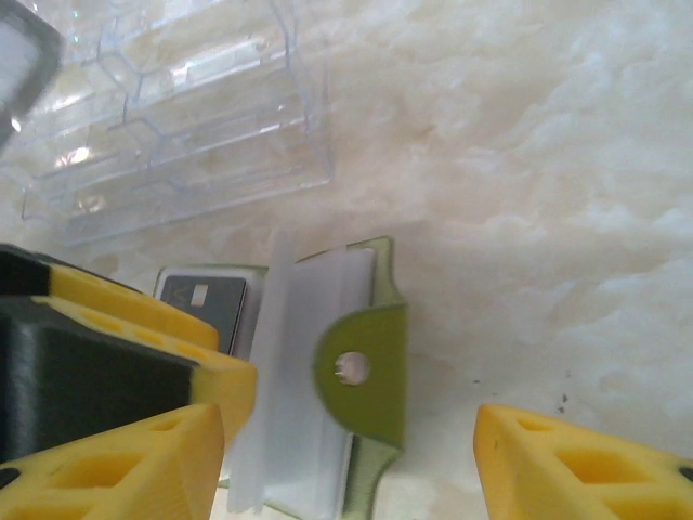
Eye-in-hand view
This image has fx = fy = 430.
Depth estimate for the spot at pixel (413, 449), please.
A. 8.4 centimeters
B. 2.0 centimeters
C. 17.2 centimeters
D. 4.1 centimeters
C
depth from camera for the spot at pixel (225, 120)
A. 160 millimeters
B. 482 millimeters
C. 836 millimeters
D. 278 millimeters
D
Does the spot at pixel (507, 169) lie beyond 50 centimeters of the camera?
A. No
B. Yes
A
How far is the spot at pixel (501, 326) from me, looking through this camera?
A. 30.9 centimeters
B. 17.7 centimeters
B
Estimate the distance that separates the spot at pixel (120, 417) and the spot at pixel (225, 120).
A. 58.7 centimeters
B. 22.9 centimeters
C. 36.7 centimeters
B
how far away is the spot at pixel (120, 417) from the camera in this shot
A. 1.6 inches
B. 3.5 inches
B
